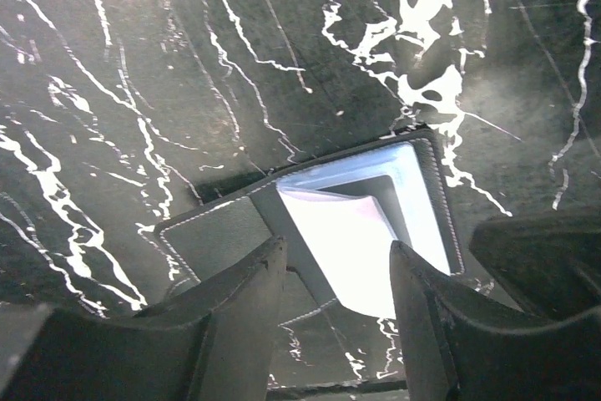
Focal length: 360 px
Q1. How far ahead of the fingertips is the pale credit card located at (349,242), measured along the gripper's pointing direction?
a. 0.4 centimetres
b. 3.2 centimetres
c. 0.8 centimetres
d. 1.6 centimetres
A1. b

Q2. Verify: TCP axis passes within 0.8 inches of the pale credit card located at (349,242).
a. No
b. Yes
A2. a

